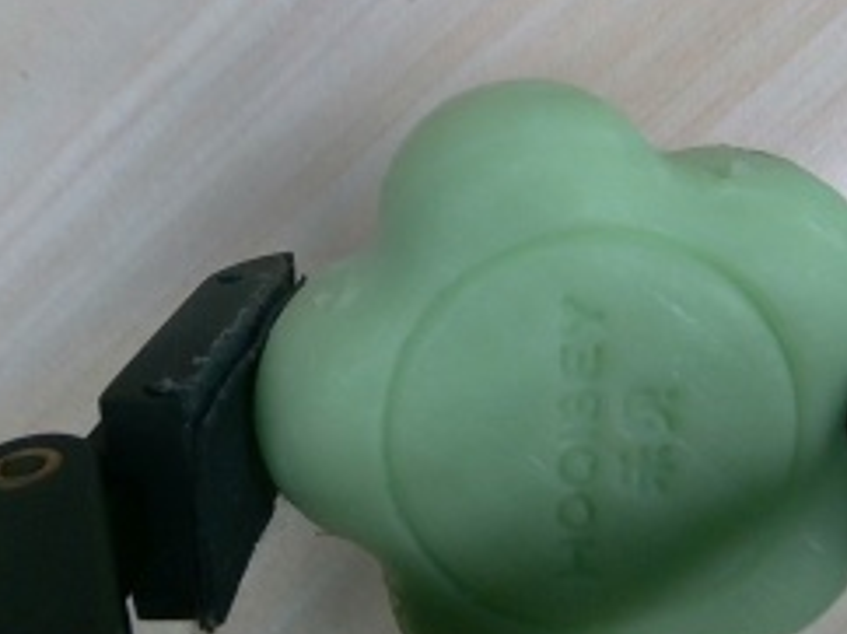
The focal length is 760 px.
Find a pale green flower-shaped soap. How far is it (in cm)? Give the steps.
Location: (561, 376)
Opposite edges: (265, 360), (843, 410)
Apparent size = sqrt((843 - 265)**2 + (410 - 360)**2) = 580 px
True size ~ 5.7 cm
Depth = focal length * true size / apparent size = 760 * 5.7 / 580 = 7.5 cm
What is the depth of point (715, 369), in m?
0.069
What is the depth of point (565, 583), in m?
0.073
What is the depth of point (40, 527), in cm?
5.8
